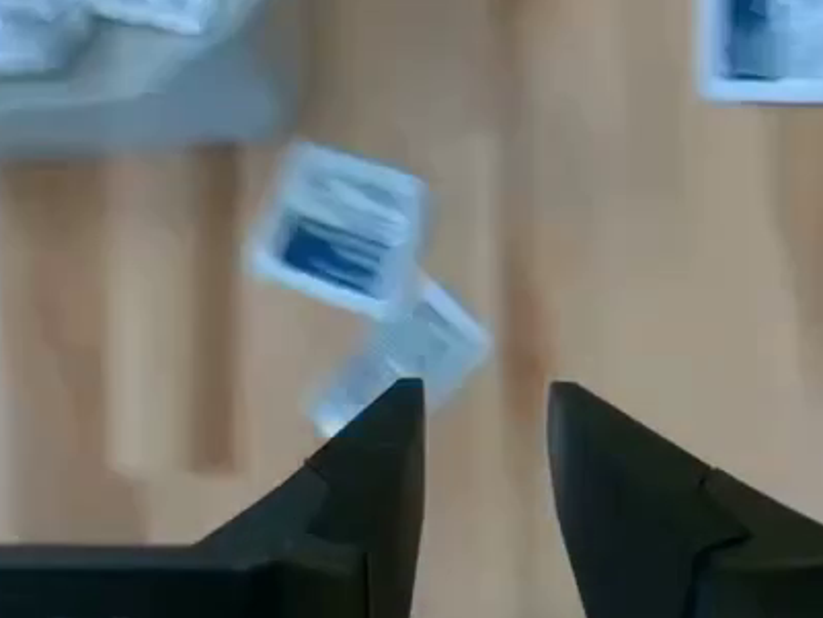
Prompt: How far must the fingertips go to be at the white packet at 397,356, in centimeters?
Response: 11.8

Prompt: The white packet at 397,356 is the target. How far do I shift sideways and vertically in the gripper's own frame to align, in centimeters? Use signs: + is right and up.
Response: [-2.3, -3.8]

